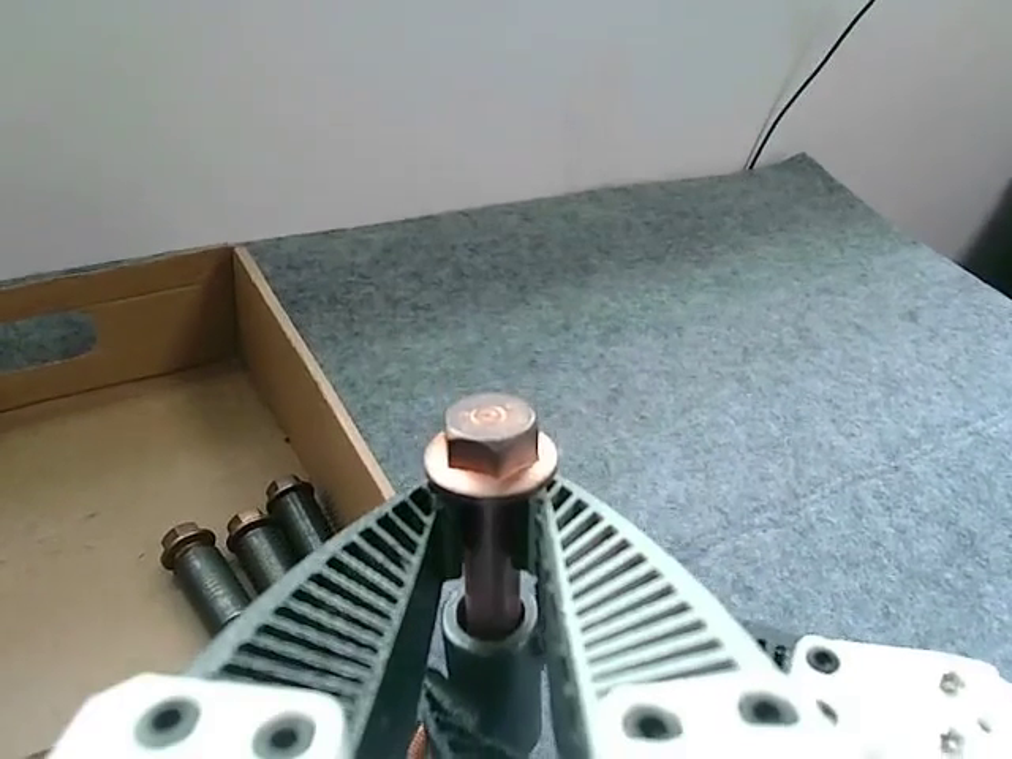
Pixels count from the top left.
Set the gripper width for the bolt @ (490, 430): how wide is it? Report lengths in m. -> 0.015 meters
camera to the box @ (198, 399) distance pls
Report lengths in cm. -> 32.7 centimeters
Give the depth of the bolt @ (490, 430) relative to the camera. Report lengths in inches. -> 4.5 inches
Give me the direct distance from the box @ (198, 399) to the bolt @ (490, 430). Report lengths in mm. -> 251 millimeters
